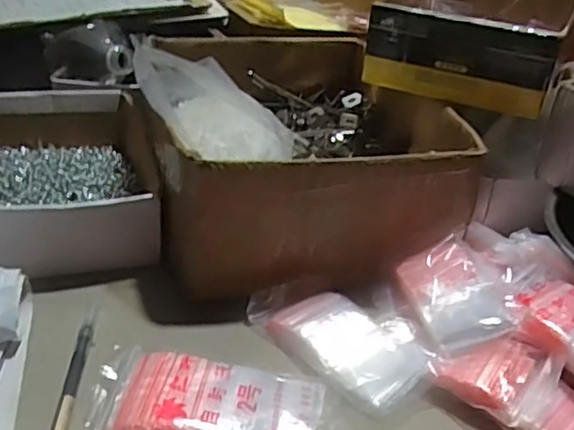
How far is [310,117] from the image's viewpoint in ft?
2.34

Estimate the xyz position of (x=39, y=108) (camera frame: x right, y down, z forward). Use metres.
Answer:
(-0.258, -0.112, 0.671)

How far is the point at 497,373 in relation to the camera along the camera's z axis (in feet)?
1.35

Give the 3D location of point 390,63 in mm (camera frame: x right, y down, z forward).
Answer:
(100, -146, 613)

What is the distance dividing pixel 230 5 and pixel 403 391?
615 millimetres

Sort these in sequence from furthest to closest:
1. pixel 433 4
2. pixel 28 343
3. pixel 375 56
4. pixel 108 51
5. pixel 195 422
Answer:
pixel 433 4 → pixel 108 51 → pixel 375 56 → pixel 28 343 → pixel 195 422

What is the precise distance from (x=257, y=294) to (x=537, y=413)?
0.695ft

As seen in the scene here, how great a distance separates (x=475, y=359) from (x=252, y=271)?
0.17m

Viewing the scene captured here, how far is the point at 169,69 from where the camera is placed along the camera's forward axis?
19.24 inches

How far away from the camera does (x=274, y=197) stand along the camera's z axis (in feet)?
1.51

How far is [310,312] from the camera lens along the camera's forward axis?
0.47 m

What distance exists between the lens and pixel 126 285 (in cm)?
51.1

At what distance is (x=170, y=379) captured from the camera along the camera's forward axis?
0.40 metres

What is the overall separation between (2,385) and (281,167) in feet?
0.76

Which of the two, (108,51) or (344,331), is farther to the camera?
(108,51)

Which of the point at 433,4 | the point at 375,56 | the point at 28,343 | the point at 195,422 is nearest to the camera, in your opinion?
the point at 195,422

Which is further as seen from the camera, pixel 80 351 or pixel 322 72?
pixel 322 72

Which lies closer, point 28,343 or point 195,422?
point 195,422

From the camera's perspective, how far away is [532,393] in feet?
1.34

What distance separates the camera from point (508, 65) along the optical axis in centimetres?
56.1

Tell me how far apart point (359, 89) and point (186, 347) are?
425 mm

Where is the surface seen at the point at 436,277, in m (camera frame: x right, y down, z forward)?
(0.112, 0.047, 0.472)

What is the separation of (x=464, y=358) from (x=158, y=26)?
21.48 inches
